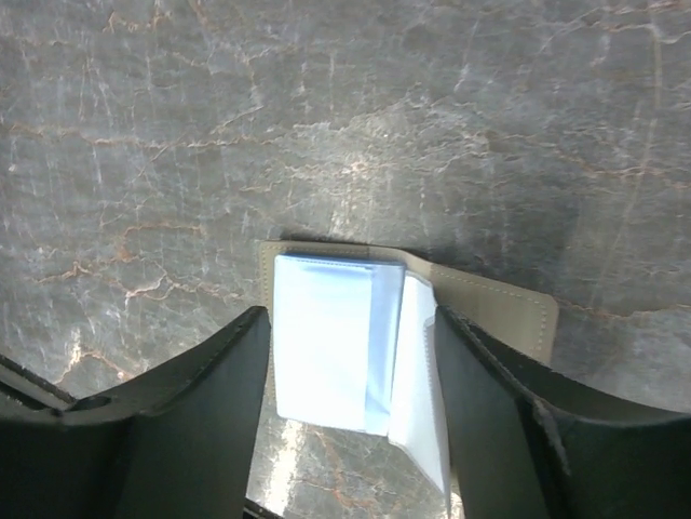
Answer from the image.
Tell me the distance from the viewpoint to the point at (454, 377). Tell me briefly.
Answer:
It's about 4.7 inches away.
What's the camera's distance to the point at (134, 279)? Tell me briefly.
Answer:
Around 12.1 inches.
I'd like the distance from the camera to the point at (70, 193). Tell me briefly.
Answer:
That's 12.2 inches.
Depth to the point at (634, 265), please. Tell me briefly.
Answer:
7.7 inches from the camera.
Looking at this photo, would you say the point at (433, 205) is nearer to the camera than the point at (75, 295)?
Answer:
yep
